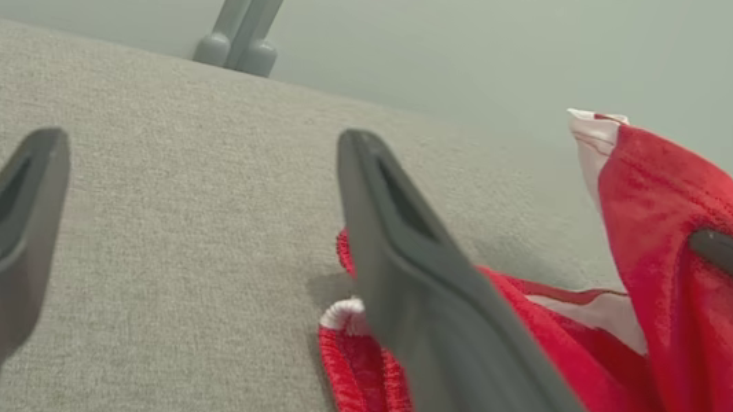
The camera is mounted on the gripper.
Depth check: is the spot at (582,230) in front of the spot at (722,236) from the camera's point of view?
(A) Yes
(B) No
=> (B) No
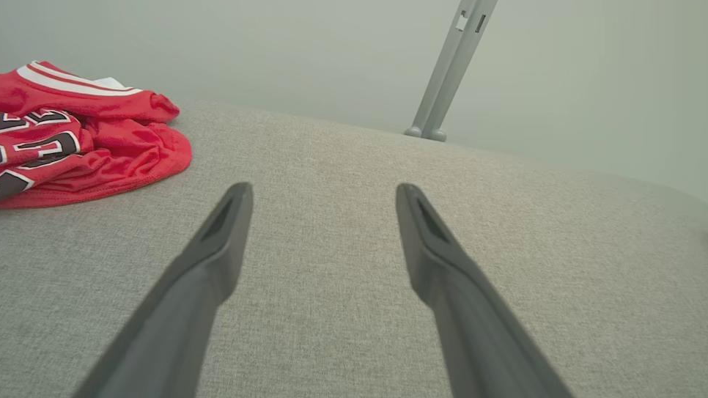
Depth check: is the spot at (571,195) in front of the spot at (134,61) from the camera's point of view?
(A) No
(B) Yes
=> (B) Yes
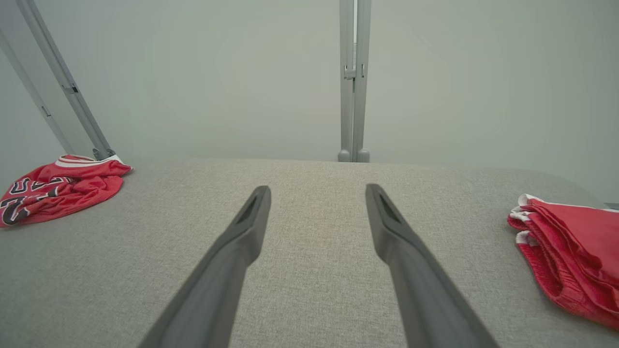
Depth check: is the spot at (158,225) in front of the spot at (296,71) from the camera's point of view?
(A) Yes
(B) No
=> (A) Yes
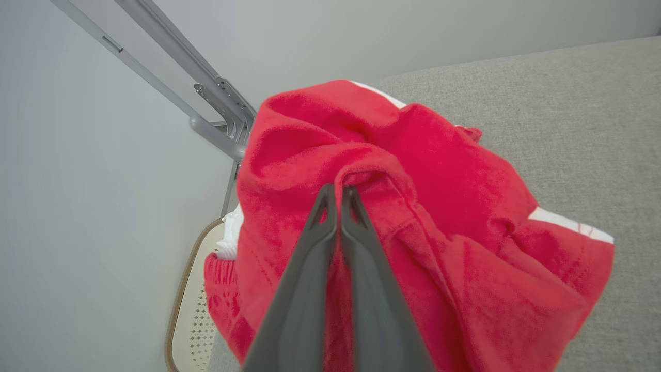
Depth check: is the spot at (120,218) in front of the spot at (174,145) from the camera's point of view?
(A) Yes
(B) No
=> (A) Yes
